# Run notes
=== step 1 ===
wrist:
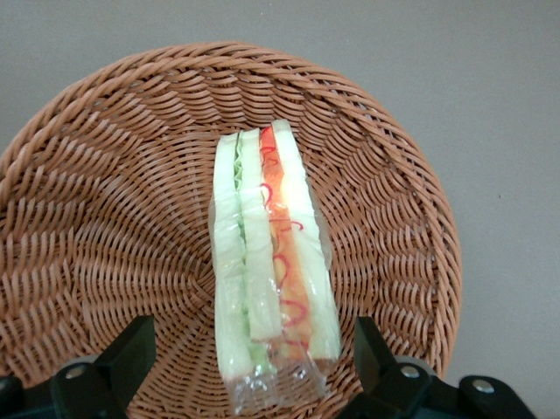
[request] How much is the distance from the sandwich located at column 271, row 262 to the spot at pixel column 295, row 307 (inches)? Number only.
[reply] 0.9
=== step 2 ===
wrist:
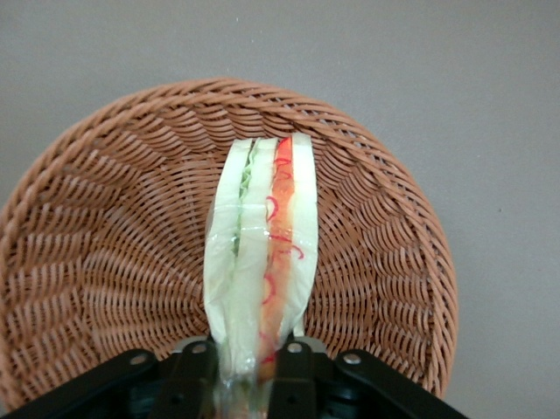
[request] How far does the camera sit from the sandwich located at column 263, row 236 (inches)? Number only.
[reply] 5.9
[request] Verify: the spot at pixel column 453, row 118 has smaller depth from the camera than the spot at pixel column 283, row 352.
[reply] No.
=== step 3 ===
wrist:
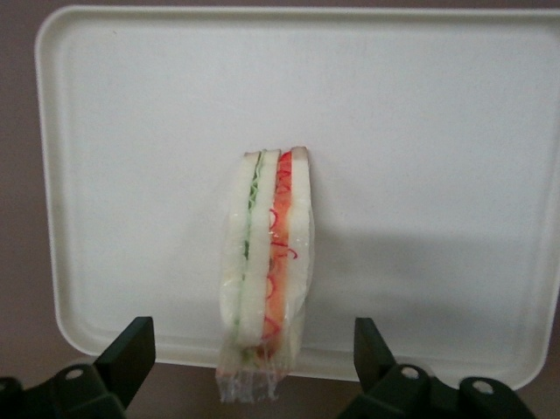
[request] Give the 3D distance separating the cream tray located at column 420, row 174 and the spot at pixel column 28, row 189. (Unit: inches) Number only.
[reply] 12.0
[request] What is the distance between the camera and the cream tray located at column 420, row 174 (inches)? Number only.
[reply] 9.5
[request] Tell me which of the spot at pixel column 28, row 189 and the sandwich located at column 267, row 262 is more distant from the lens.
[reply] spot at pixel column 28, row 189
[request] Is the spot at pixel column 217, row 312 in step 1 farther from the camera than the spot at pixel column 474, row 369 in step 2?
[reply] No.
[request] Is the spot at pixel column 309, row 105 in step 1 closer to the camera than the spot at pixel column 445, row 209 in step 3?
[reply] Yes.
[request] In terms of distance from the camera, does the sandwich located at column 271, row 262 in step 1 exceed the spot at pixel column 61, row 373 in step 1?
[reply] Yes.
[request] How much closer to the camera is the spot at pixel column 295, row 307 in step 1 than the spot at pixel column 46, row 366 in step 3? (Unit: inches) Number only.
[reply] 6.4
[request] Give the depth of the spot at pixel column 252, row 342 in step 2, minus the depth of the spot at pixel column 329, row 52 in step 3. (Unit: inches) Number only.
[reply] -4.1
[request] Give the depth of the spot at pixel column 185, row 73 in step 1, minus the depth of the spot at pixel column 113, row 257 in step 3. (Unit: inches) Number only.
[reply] -3.1
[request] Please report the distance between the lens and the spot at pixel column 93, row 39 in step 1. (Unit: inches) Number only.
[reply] 9.4
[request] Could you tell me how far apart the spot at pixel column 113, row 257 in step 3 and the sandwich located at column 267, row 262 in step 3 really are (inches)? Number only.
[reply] 6.0
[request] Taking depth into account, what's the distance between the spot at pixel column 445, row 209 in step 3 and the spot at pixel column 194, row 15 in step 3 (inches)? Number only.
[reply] 8.9
